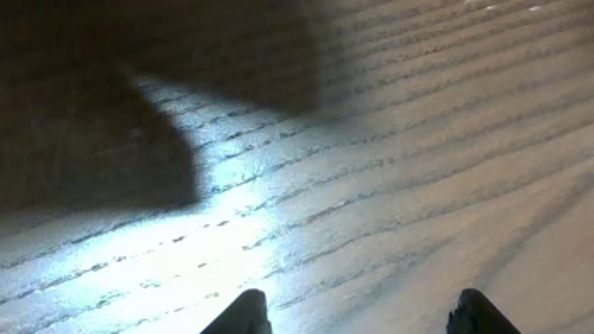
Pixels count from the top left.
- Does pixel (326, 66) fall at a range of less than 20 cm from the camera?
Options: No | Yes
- Yes
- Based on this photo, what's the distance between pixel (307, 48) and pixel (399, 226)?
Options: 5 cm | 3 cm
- 5 cm
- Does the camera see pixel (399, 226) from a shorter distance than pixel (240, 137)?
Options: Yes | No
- No
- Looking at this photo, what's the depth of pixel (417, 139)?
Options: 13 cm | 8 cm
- 13 cm
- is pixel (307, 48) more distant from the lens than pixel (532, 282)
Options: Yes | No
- No
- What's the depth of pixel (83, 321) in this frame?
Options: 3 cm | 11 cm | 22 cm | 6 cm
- 11 cm
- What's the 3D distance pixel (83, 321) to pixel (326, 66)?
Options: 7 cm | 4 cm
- 7 cm
